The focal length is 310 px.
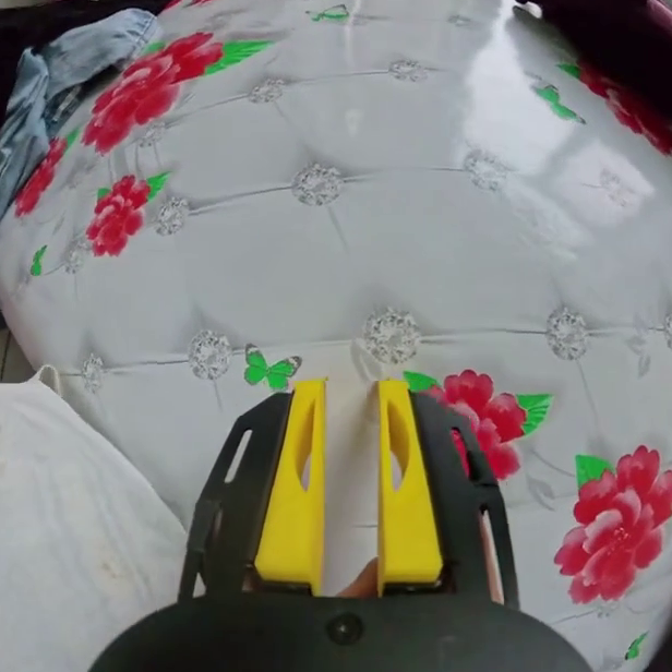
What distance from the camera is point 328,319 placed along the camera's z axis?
0.739ft

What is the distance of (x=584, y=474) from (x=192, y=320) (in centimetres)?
34.8

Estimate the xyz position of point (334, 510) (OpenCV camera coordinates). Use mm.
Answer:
(-1, 129, 204)

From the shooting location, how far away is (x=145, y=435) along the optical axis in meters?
0.23

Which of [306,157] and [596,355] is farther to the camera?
[306,157]

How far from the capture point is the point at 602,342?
0.640 feet

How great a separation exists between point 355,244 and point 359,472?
0.17m

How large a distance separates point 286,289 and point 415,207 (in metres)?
0.12

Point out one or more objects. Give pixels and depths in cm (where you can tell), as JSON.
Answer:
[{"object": "maroon garment", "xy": [637, 43]}, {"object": "light blue denim garment", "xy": [15, 152]}, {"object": "white flowered bed cover", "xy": [397, 184], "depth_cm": 23.3}]

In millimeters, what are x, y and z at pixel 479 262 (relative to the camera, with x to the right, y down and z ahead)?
(107, -58, 217)

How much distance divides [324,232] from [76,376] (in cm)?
28.7

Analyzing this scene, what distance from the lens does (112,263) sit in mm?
263

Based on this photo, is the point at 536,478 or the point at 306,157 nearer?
the point at 536,478

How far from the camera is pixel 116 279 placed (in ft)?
0.85

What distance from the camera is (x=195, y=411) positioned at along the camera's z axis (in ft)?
0.75

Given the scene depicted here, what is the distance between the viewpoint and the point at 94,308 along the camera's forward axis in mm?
260

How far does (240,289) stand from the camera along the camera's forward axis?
238mm
